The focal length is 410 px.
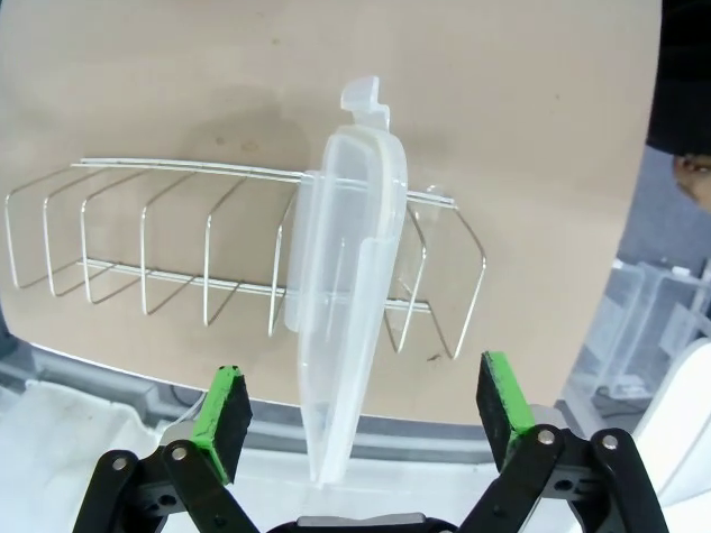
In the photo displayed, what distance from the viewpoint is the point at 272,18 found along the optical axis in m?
0.246

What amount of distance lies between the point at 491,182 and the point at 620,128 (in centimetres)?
12.6

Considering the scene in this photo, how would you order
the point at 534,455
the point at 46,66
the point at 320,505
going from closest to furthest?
the point at 534,455 < the point at 46,66 < the point at 320,505

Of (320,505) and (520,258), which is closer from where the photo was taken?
(520,258)

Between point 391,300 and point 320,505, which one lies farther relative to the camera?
point 320,505

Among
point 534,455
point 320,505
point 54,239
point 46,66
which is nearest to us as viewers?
point 534,455

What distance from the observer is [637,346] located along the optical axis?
52.12 inches

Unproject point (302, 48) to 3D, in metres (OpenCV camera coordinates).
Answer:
(-0.036, -0.151, 0.255)

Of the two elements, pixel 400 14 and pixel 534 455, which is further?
pixel 400 14

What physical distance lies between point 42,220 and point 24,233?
3.2cm

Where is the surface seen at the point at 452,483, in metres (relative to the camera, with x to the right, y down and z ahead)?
(0.371, 0.829, 1.390)

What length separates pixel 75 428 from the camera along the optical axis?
118.4 cm

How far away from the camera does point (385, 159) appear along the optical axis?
0.475ft

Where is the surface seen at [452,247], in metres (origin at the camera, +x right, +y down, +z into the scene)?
(0.074, -0.015, 0.307)

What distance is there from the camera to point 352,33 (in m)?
0.252

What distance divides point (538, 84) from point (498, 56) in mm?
37

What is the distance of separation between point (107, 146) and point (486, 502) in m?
0.335

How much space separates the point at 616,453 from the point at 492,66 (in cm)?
26.4

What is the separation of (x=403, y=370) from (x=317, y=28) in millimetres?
282

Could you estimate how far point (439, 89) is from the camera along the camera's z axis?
0.266 m

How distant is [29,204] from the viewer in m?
0.288

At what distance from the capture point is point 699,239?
1236mm

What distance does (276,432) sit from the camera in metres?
1.497
